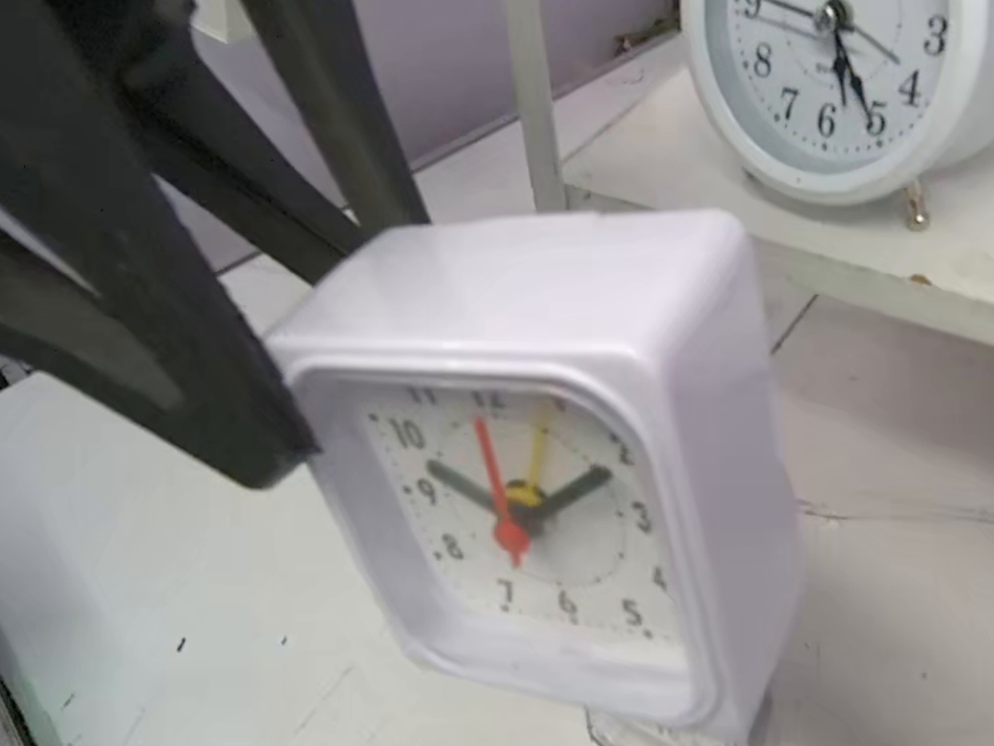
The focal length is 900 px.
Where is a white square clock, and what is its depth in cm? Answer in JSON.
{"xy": [523, 369], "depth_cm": 9.5}
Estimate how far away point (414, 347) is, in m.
0.103
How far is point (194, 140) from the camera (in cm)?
14.5
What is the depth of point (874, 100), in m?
0.218
